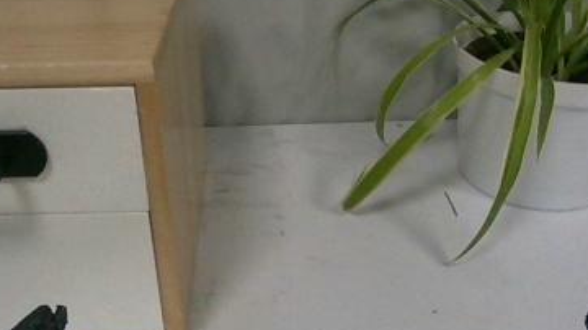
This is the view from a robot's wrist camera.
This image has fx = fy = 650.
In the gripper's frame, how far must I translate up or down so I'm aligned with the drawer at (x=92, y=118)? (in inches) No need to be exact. You'd move 3 inches down.
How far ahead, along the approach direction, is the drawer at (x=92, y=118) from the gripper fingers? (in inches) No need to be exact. 9 inches ahead.
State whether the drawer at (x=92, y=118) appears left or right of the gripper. Left, that's it.
